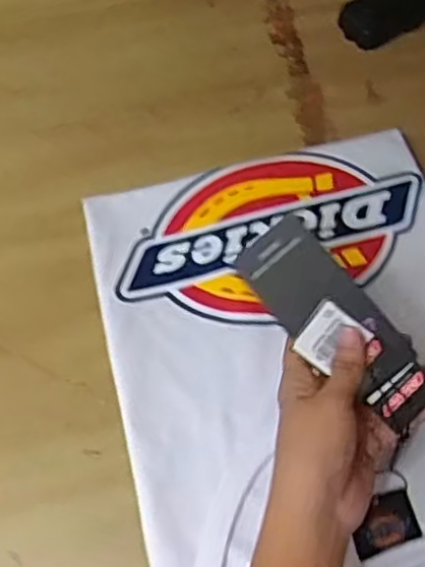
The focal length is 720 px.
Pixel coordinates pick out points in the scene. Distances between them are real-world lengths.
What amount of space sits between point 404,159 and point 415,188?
1.11 inches

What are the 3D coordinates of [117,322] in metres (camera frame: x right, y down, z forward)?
(-0.063, 0.025, 0.494)

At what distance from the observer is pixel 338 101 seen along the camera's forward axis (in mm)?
593

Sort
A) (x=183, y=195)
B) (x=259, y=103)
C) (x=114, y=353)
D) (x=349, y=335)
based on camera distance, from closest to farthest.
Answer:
1. (x=349, y=335)
2. (x=114, y=353)
3. (x=183, y=195)
4. (x=259, y=103)

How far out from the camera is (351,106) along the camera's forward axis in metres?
0.591

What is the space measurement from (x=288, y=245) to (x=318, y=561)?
164 mm

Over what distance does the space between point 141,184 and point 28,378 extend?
0.172 metres

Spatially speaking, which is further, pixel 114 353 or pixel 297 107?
pixel 297 107

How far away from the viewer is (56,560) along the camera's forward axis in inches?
17.55

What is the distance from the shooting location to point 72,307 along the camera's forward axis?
521 millimetres

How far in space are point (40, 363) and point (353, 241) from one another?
23.4 centimetres

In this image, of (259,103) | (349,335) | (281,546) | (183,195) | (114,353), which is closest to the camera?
(281,546)

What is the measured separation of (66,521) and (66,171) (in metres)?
0.265

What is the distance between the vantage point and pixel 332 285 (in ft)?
1.340

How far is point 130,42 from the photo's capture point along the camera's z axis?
2.044 ft

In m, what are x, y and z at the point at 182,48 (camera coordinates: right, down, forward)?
(-0.026, -0.208, 0.626)

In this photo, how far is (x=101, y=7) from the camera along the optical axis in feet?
2.093

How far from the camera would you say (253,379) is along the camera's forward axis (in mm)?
481

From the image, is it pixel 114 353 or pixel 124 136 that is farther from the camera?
pixel 124 136

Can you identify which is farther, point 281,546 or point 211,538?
point 211,538

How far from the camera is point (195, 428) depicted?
0.463 m

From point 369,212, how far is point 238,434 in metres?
0.193

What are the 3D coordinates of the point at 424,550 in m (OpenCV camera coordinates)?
(0.122, 0.152, 0.421)
